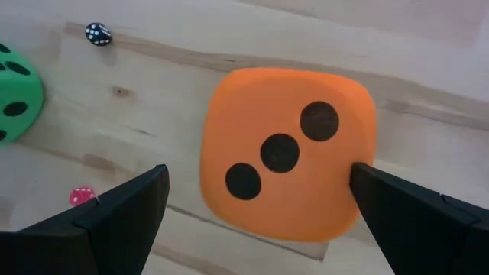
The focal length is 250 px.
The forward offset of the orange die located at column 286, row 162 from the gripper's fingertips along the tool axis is 0.006 metres.
